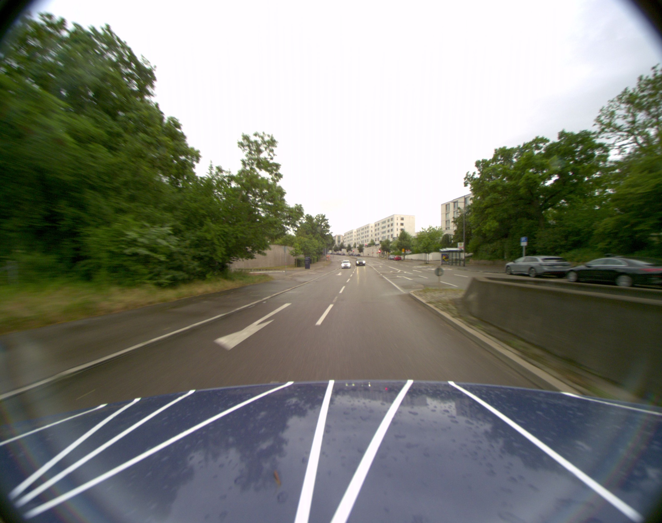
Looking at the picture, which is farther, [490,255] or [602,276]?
[490,255]

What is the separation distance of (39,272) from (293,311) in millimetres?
8185

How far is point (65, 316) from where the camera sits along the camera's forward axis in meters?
6.14

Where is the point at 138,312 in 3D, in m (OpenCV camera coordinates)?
(-6.54, 1.63, 7.84)

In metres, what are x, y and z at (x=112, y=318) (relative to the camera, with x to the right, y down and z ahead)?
(-6.60, 1.63, 6.99)

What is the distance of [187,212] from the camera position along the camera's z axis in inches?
519

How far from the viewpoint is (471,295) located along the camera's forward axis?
6.67m

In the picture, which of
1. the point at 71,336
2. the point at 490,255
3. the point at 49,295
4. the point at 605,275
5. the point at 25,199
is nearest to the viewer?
the point at 71,336

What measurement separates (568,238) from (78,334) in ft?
123

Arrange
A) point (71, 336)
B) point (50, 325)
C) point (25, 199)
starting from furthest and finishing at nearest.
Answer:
point (25, 199)
point (50, 325)
point (71, 336)

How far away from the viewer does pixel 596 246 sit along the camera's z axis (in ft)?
62.5

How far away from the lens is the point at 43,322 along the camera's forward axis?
5.75m

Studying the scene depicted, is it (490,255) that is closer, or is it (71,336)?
(71,336)

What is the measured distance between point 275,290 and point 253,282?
4123 mm

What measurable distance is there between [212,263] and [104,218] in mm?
5428

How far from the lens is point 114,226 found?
8753 mm

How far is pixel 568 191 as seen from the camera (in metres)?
25.7

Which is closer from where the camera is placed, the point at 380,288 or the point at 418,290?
the point at 418,290

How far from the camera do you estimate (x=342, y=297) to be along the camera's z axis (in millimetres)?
11057

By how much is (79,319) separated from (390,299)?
1020 cm

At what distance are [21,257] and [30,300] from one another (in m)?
3.28

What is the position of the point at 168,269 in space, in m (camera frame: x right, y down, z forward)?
(-7.27, 0.23, 10.30)

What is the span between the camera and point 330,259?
7681 cm
